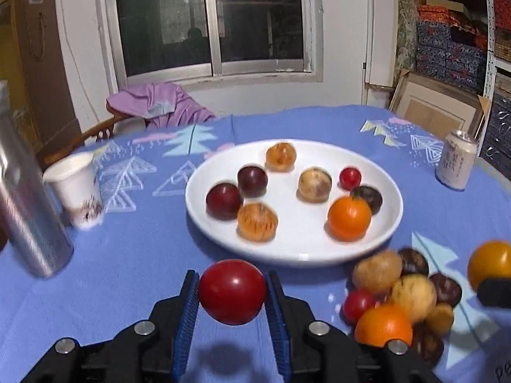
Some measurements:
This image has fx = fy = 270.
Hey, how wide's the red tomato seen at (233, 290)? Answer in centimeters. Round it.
3 centimetres

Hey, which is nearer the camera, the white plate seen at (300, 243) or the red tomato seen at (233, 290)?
The red tomato

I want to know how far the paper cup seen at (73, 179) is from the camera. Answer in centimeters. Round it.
27 centimetres

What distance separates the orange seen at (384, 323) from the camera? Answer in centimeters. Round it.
14 centimetres

